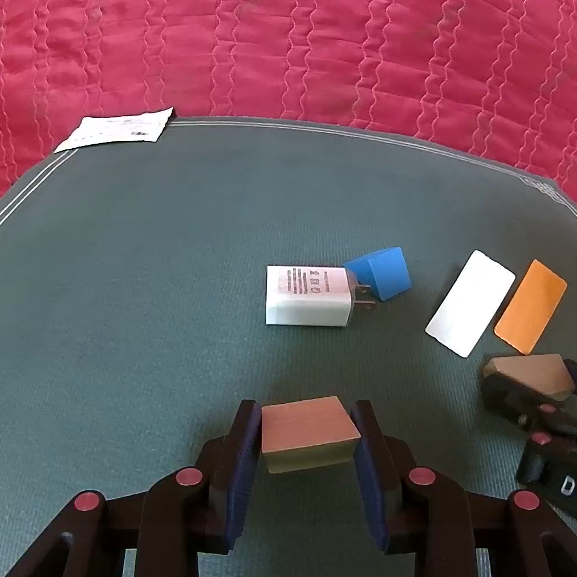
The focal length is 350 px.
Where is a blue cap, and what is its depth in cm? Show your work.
Position in the image: (380, 271)
Endpoints: (371, 252), (386, 300)
Size in pixels = √((386 - 371)² + (300 - 252)²) = 50 px
Actual size ≈ 3.0 cm
Depth = focal length · actual size / size in pixels = 350 · 3.0 / 50 = 21.0 cm
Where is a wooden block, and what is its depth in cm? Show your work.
Position in the image: (308, 430)
Endpoints: (262, 441), (356, 427)
Size in pixels = √((356 - 262)² + (441 - 427)²) = 95 px
Actual size ≈ 2.9 cm
Depth = focal length · actual size / size in pixels = 350 · 2.9 / 95 = 10.7 cm
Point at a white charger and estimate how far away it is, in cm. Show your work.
Position in the image: (307, 296)
Endpoints: (320, 326), (321, 266)
Size in pixels = √((321 - 320)² + (326 - 266)²) = 60 px
Actual size ≈ 3.1 cm
Depth = focal length · actual size / size in pixels = 350 · 3.1 / 60 = 18.1 cm
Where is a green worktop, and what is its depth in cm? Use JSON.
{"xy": [107, 316], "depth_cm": 17.2}
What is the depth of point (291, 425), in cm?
10.8
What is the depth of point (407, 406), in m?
0.16
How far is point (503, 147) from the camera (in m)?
0.47
